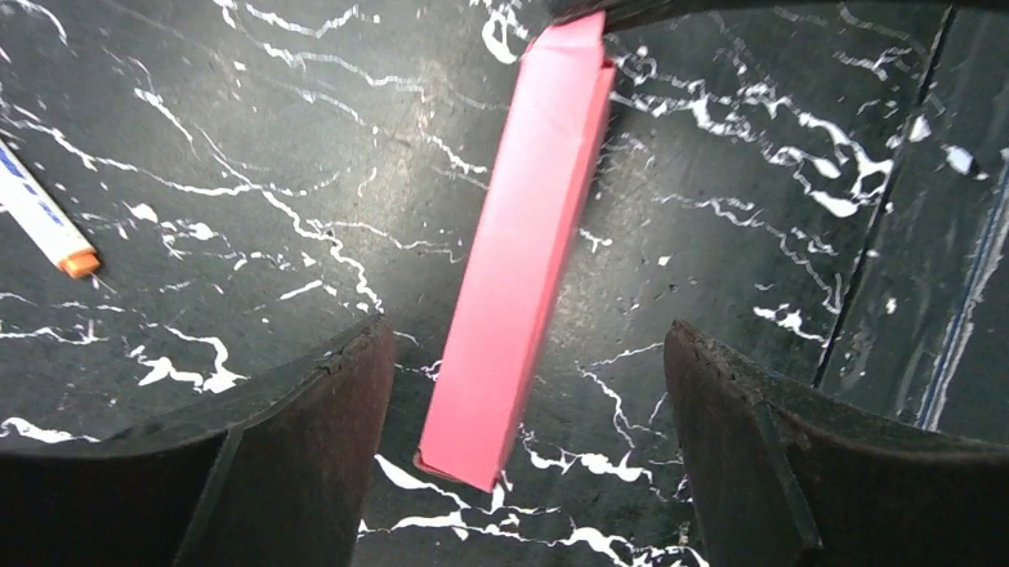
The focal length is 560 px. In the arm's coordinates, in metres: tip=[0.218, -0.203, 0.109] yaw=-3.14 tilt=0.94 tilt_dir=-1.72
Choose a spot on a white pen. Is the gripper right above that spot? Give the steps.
White pen: at (28, 202)
Where the gripper would land: (525, 328)
Gap right in the image ≈ -0.169 m
Gap up in the image ≈ 0.041 m
Image right, in the arm's axes = (cos(yaw), sin(yaw)) = (cos(-3.14), sin(-3.14)) = (-1.000, -0.002)
Image up, in the arm's axes = (-sin(yaw), cos(yaw)) = (0.002, -1.000)
Move = gap right × image right + gap up × image up = -0.169 × (-1.000, -0.002) + 0.041 × (0.002, -1.000) = (0.169, -0.041) m
Target = tip + move = (0.218, -0.203) + (0.169, -0.041) = (0.387, -0.244) m
Length of the move = √(0.169² + (-0.041)²) = 0.174 m
Lined up (within 0.02 m)? 0.174 ≥ 0.02, so no
